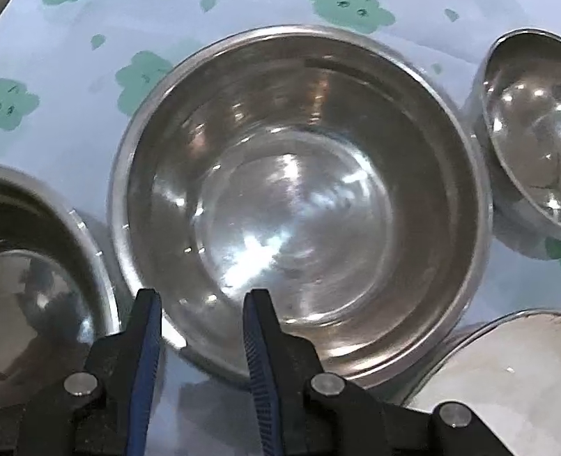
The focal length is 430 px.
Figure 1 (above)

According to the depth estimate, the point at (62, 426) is 6 cm from the camera.
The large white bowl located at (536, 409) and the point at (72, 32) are 41 cm apart.
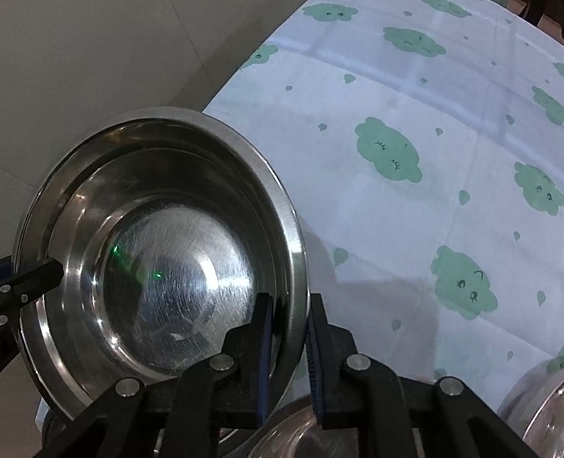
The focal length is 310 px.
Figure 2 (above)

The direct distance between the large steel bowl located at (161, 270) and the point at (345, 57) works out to 26 cm.
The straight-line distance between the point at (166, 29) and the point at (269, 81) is 33 cm.
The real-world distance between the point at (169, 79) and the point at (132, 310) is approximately 50 cm.
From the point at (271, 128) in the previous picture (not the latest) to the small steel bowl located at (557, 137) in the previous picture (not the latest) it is 19 cm.
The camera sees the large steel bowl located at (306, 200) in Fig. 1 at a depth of 24 cm.
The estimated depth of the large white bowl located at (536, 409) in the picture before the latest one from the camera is 22 cm.
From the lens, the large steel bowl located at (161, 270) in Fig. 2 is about 17 cm away.
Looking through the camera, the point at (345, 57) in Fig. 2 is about 27 cm away.
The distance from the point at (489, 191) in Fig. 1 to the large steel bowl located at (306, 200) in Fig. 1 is 10 cm.
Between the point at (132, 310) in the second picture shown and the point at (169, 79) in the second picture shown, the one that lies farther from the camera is the point at (169, 79) in the second picture shown.
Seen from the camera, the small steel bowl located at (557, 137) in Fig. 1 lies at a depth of 23 cm.
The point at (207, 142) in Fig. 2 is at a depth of 13 cm.
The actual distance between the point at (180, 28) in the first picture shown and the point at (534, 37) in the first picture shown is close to 24 cm.
